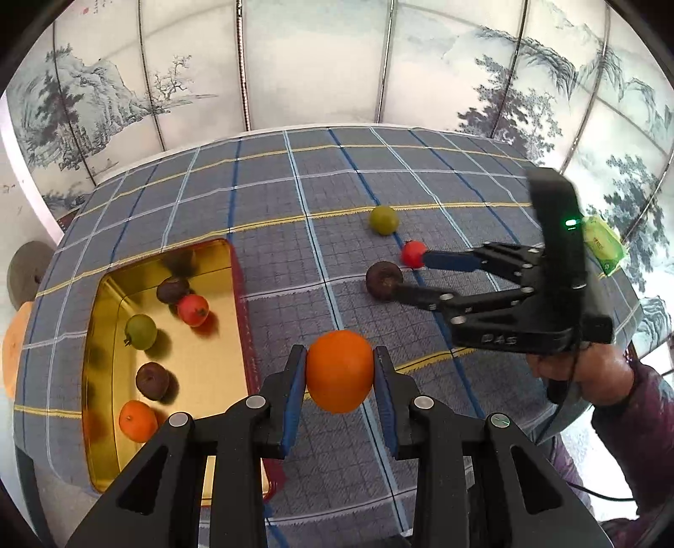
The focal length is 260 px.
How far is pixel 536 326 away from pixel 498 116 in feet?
3.510

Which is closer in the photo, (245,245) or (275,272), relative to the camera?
(275,272)

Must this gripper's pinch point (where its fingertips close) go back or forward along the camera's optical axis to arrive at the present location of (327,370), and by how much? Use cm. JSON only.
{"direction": "back", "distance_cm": 2.7}

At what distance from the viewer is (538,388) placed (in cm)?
20.2

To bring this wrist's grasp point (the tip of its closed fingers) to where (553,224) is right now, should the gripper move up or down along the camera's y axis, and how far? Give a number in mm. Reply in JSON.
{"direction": "up", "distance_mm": 68}

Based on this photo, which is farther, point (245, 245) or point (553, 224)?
point (245, 245)

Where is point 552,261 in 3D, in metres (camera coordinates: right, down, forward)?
(0.128, -0.014, 0.115)

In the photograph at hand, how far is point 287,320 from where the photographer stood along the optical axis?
243 millimetres

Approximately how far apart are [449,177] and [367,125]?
10.67 inches

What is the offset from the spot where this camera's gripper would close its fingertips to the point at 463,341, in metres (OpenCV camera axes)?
(0.079, 0.000, 0.017)

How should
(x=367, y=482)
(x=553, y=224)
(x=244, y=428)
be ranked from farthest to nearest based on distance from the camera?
1. (x=367, y=482)
2. (x=553, y=224)
3. (x=244, y=428)

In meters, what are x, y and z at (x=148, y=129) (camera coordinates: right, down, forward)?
(-0.831, -0.688, 0.748)

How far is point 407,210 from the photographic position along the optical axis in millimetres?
351

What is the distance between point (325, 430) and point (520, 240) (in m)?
0.391

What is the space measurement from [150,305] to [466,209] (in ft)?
1.521

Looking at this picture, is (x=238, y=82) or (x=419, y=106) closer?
(x=238, y=82)

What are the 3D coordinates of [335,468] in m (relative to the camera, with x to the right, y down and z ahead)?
(-0.002, 0.144, 0.168)

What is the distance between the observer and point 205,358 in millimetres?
215

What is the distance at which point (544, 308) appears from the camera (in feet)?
0.420

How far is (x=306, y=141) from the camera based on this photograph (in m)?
0.477

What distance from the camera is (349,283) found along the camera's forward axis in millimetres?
271

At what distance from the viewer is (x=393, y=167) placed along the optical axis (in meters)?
0.425

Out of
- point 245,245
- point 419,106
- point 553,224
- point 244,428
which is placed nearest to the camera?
point 244,428

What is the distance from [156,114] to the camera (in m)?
0.706

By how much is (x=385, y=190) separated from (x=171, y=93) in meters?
0.980

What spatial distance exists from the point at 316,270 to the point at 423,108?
2.928 ft

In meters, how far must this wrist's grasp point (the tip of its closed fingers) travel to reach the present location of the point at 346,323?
0.115
